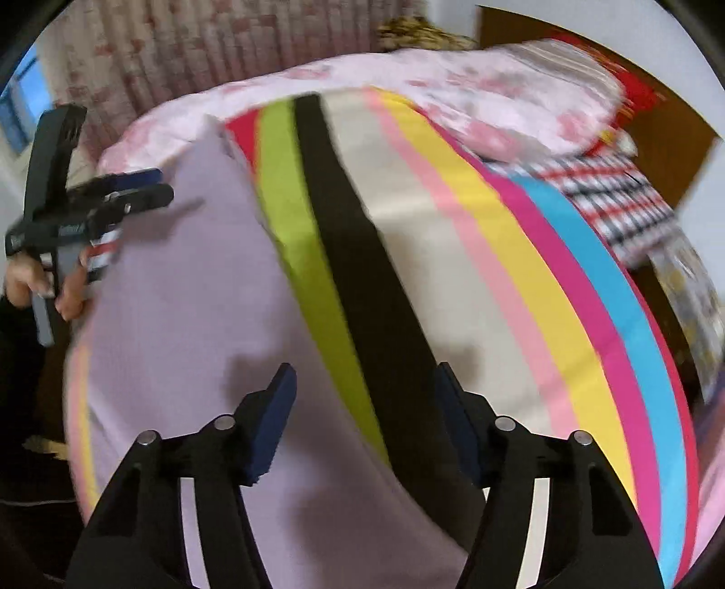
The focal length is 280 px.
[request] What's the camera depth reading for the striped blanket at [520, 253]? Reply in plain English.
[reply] Its depth is about 0.211 m.
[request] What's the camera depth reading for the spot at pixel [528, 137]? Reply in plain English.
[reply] Its depth is about 0.524 m.
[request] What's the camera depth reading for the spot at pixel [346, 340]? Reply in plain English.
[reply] Its depth is about 0.177 m.
